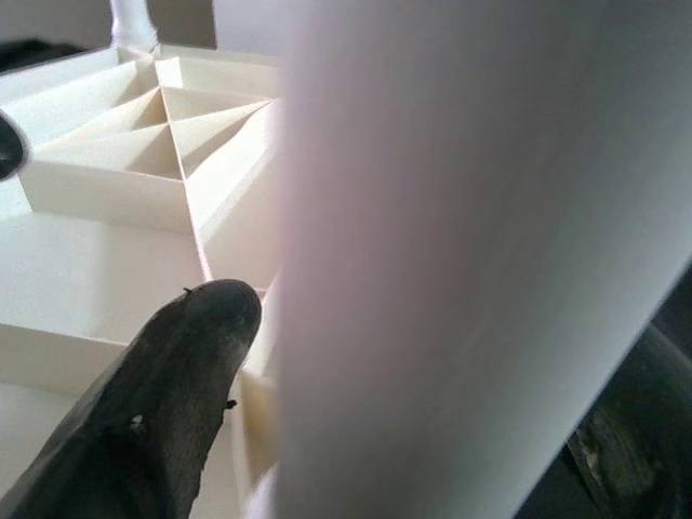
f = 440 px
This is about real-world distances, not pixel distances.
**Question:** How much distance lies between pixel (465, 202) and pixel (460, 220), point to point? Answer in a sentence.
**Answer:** The Euclidean distance from pixel (465, 202) to pixel (460, 220) measures 0.5 centimeters.

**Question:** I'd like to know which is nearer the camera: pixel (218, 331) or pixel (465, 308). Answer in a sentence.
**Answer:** Looking at pixel (218, 331) and pixel (465, 308), the camera sits closer to pixel (465, 308).

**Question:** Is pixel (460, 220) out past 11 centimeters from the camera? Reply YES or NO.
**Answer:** NO

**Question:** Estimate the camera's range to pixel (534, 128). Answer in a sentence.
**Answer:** Looking through the camera, pixel (534, 128) is about 5.4 centimeters away.

